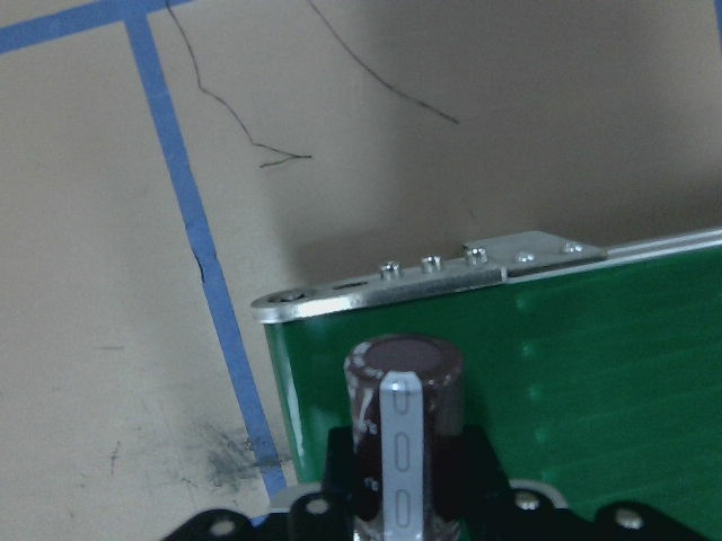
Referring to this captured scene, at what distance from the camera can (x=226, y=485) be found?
242 millimetres

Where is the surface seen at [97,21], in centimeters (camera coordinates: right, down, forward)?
(-10.6, -9.8, 20.5)

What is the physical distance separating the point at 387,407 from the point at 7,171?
192mm

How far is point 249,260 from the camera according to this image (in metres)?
0.224

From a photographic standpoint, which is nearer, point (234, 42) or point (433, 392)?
point (433, 392)

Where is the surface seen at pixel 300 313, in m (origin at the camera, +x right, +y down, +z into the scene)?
(-0.019, 0.013, 0.155)

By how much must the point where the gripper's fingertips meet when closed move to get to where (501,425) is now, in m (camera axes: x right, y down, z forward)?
(0.032, -0.008, 0.009)

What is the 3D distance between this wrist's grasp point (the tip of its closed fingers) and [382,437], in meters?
0.036

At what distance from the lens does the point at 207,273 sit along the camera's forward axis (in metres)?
0.224

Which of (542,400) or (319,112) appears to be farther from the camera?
(319,112)

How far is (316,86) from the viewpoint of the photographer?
8.36 inches

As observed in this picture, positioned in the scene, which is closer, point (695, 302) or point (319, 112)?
point (695, 302)

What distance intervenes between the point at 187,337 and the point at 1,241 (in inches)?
3.42

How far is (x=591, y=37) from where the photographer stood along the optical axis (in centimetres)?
21.2

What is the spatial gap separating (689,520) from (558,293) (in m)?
0.096

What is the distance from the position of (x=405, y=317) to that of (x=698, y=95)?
0.165 m

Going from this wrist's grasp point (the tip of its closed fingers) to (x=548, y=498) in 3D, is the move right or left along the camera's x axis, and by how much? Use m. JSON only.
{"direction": "right", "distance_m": 0.029}

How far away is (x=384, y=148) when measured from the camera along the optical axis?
21.7cm

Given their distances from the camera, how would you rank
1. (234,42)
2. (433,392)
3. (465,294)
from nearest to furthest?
(433,392)
(465,294)
(234,42)

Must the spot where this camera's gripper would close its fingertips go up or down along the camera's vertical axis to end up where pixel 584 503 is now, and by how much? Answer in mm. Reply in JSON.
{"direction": "down", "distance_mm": 20}

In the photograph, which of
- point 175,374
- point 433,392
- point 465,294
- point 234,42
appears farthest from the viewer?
point 175,374

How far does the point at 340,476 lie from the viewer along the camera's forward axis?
5.05 inches

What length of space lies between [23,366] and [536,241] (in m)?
0.228

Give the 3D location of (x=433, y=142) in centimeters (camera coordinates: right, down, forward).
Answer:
(2.8, -5.3, 21.8)

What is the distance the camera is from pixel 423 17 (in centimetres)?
20.9

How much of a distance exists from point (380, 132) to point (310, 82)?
3.5cm

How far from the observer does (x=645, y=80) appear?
0.216 m
